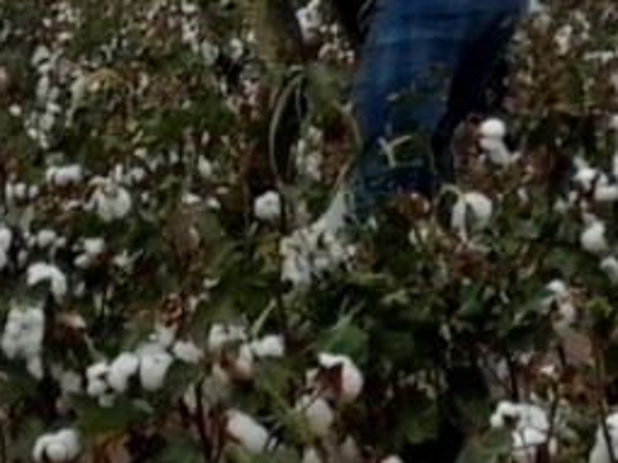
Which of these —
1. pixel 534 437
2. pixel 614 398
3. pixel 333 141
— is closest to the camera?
pixel 534 437

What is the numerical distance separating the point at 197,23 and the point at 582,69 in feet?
7.29

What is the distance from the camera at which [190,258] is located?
8.89 ft

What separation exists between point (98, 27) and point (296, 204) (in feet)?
12.5

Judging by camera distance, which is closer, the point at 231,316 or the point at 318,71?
the point at 231,316

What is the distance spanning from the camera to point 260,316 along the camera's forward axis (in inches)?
92.2

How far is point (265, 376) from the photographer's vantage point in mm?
2154

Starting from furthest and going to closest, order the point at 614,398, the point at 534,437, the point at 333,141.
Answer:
the point at 333,141 → the point at 614,398 → the point at 534,437

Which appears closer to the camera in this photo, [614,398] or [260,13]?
[614,398]

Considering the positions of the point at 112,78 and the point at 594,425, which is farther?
the point at 112,78

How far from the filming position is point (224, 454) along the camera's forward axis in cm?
220

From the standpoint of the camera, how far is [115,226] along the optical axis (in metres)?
2.83

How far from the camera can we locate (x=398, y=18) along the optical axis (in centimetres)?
359

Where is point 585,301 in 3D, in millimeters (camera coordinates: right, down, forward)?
(316, 80, 2411)

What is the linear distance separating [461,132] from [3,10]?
3263 millimetres

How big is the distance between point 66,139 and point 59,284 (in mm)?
817

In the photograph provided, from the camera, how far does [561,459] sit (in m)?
2.09

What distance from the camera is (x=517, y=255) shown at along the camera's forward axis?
258 cm

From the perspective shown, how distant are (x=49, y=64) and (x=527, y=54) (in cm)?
124

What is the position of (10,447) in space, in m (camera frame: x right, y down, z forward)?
(-0.35, 0.25, 2.40)

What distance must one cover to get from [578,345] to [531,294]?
913 mm

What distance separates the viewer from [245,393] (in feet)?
7.37

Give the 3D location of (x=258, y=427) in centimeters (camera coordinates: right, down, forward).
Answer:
(-5, 21, 221)
